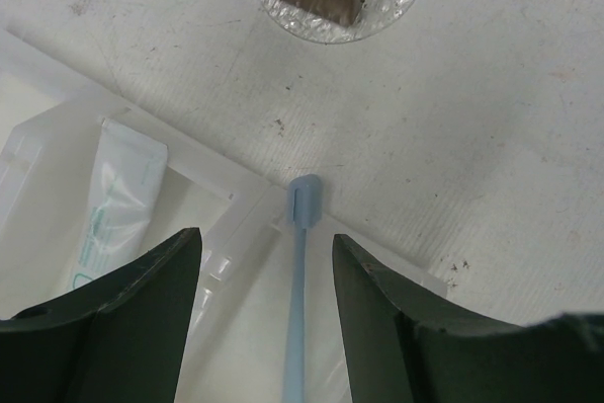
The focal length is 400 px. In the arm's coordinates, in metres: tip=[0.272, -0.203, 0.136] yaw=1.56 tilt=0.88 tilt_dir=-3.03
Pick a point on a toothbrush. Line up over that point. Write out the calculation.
Toothbrush: pixel (306, 189)
Spot straight below the gripper: (290, 224)
Gap right in the image ≈ 0.009 m
Gap up in the image ≈ 0.018 m
Image right, in the arm's axes = (cos(yaw), sin(yaw)) = (cos(1.56), sin(1.56)) = (0.011, 1.000)
Image up, in the arm's axes = (-sin(yaw), cos(yaw)) = (-1.000, 0.011)
Move = gap right × image right + gap up × image up = 0.009 × (0.011, 1.000) + 0.018 × (-1.000, 0.011) = (-0.018, 0.009) m
Target = tip + move = (0.272, -0.203) + (-0.018, 0.009) = (0.254, -0.194) m
Length of the move = √((-0.018)² + 0.009²) = 0.02012 m
Lined up already (within 0.02 m)? 0.02012 ≥ 0.02, so no
